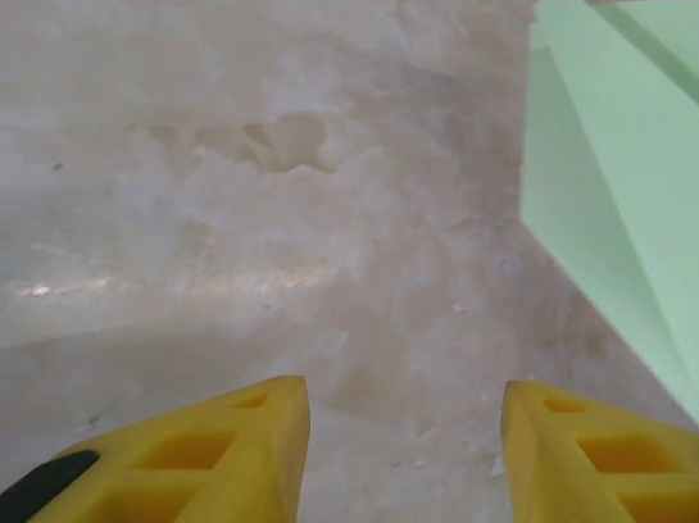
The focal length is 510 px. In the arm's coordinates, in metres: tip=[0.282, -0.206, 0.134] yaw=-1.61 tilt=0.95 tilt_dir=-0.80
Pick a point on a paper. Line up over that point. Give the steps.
Paper: pixel (643, 87)
Where the gripper would land: (173, 355)
Gap right in the image ≈ 0.130 m
Gap up in the image ≈ 0.104 m
Image right, in the arm's axes = (cos(yaw), sin(yaw)) = (cos(-1.61), sin(-1.61)) = (-0.039, -0.999)
Image up, in the arm's axes = (-sin(yaw), cos(yaw)) = (0.999, -0.039)
Move = gap right × image right + gap up × image up = 0.130 × (-0.039, -0.999) + 0.104 × (0.999, -0.039) = (0.099, -0.134) m
Target = tip + move = (0.282, -0.206) + (0.099, -0.134) = (0.381, -0.340) m
Length of the move = √(0.099² + (-0.134)²) = 0.167 m
Already lined up (within 0.02 m)? 0.167 ≥ 0.02, so no
